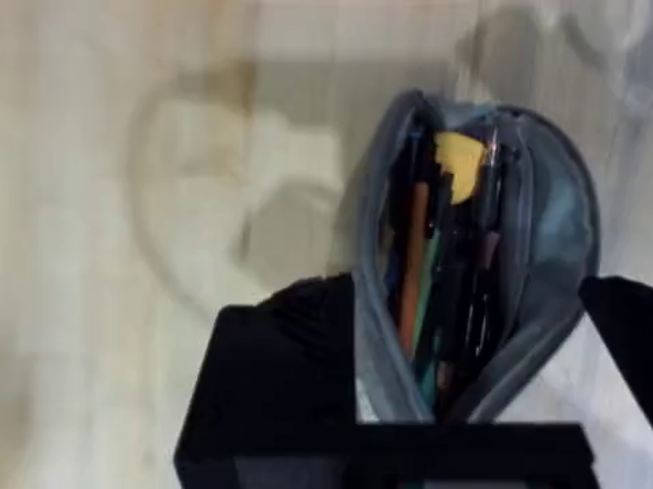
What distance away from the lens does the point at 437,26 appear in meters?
0.301

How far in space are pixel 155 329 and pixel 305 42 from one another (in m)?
0.209

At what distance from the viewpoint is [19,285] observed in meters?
0.336

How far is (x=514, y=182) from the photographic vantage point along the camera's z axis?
0.910 feet

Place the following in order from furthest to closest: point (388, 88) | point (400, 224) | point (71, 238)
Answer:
point (71, 238) > point (388, 88) > point (400, 224)

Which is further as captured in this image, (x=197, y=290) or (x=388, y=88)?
(x=197, y=290)

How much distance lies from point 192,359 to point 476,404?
190mm

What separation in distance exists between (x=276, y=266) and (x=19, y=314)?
0.565 ft

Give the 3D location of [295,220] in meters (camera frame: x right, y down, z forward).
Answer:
(-0.019, -0.015, 0.324)

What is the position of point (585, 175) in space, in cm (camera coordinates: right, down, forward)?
(12.6, -3.3, 23.4)

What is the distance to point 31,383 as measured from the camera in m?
0.347

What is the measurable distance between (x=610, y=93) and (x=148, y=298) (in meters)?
0.326

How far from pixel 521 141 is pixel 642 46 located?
117mm

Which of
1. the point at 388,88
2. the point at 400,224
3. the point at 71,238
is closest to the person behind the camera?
the point at 400,224

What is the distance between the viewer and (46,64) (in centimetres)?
31.0

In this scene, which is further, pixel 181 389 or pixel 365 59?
pixel 181 389

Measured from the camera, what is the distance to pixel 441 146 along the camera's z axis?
0.281 m

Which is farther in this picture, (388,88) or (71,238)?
(71,238)

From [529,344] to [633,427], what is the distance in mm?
169

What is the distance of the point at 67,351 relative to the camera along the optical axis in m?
0.343

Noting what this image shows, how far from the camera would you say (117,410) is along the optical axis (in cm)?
34.9

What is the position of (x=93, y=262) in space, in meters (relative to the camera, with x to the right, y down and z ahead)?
(-0.151, 0.012, 0.332)

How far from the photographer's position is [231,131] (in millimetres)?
315
